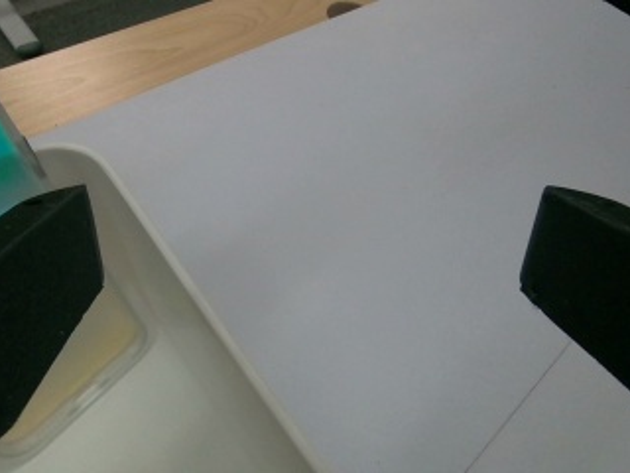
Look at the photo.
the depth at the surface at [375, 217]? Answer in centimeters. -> Looks like 27.4 centimeters.
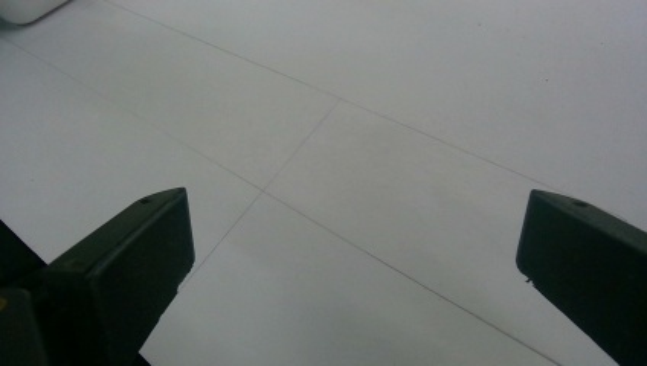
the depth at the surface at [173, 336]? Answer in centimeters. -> Looks like 17.4 centimeters.
